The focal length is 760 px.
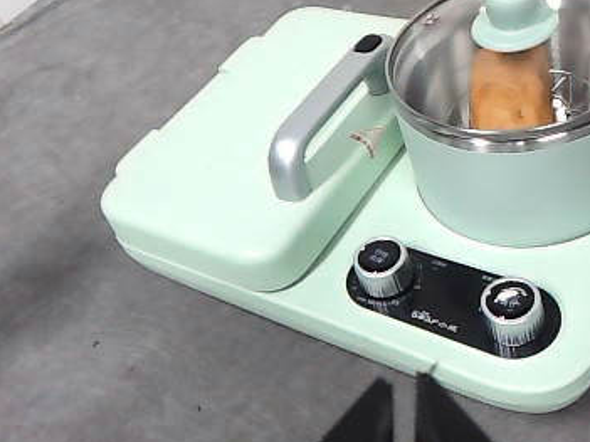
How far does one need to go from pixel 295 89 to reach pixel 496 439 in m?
0.29

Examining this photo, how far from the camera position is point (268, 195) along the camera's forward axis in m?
0.49

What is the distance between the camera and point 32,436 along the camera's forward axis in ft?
1.76

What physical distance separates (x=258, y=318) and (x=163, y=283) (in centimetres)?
9.3

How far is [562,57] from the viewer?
1.526 ft

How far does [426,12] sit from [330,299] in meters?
0.19

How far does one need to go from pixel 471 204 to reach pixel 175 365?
0.783ft

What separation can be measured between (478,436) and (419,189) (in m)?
0.40

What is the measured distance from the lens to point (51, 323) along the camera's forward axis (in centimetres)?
60.6

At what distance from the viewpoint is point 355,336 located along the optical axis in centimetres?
44.3

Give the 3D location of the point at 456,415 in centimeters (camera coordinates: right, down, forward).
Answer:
(2.2, 2.7, 10.2)

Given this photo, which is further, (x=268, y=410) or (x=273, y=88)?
(x=273, y=88)

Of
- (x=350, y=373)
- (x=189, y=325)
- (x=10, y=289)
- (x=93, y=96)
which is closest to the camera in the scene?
(x=350, y=373)

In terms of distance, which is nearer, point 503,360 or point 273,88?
point 503,360

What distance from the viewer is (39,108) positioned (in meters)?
0.83

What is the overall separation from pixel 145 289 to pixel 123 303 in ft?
0.06

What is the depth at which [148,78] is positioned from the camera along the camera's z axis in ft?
2.67

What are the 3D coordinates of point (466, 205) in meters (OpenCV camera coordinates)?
(0.101, -0.009, 0.438)

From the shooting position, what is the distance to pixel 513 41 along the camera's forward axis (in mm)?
404

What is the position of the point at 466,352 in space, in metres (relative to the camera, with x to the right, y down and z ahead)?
(0.093, 0.072, 0.406)

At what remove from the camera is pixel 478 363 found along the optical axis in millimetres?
400

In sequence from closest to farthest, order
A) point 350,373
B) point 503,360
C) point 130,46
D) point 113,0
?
point 503,360, point 350,373, point 130,46, point 113,0

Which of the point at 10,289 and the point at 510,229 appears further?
the point at 10,289
